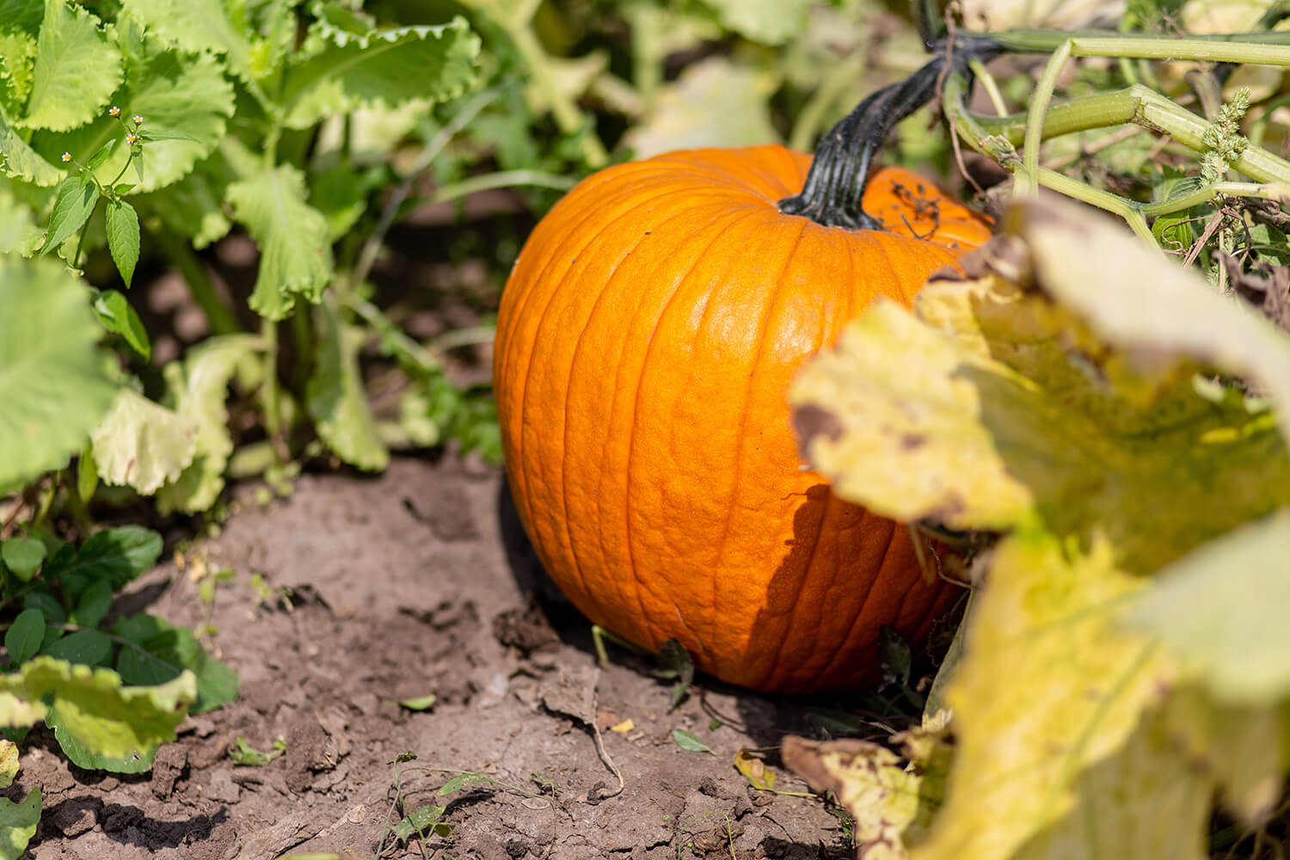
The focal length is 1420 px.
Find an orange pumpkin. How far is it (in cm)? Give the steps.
Position in the image: (709, 409)
Endpoints: (678, 154), (740, 684)
Size in the image = sqrt((740 - 678)**2 + (684 - 154)**2) = 534 px
Physical size ~ 26.3 cm
Depth = focal length * physical size / size in the image = 1420 * 26.3 / 534 = 69.9 cm
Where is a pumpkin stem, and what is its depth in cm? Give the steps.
Position in the image: (869, 137)
Endpoints: (802, 214), (970, 33)
Size in the image = sqrt((970 - 802)**2 + (214 - 33)**2) = 247 px
Physical size ~ 12.8 cm
Depth = focal length * physical size / size in the image = 1420 * 12.8 / 247 = 73.6 cm
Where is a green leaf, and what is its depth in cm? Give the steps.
Position in the image: (381, 71)
Endpoints: (283, 95), (479, 48)
Size in the image = sqrt((479 - 283)**2 + (95 - 48)**2) = 202 px
Physical size ~ 11.4 cm
Depth = focal length * physical size / size in the image = 1420 * 11.4 / 202 = 80.1 cm
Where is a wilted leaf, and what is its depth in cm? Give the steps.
Position in the image: (205, 417)
Endpoints: (188, 512), (218, 337)
Size in the image = sqrt((218 - 188)**2 + (512 - 337)**2) = 178 px
Physical size ~ 10.2 cm
Depth = focal length * physical size / size in the image = 1420 * 10.2 / 178 = 81.4 cm
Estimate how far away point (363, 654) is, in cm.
79.1
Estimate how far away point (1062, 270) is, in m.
0.488
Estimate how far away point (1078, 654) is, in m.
0.522
